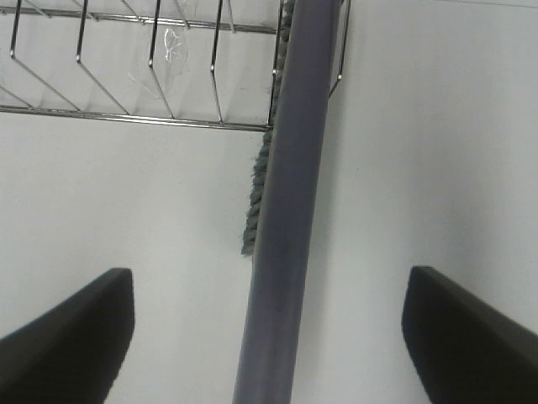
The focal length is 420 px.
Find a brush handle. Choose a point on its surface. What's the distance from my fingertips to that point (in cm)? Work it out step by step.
Where the fingertips would meet: pixel (269, 296), depth ~ 12.0 cm
Brush handle: pixel (281, 252), depth ~ 24.3 cm
Ahead = object depth - fingertip depth = 24.3 - 12.0 = 12.3 cm
Right of the fingertips ~ 0.7 cm
Down from the fingertips ~ 0.7 cm
Straight-line distance = sqrt(ahead**2 + right**2 + down**2) = sqrt(12.3**2 + 0.7**2 + 0.7**2) = 12.3 cm
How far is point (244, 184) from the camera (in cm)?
34.6
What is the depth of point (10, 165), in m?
0.339
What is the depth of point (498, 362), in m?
0.078
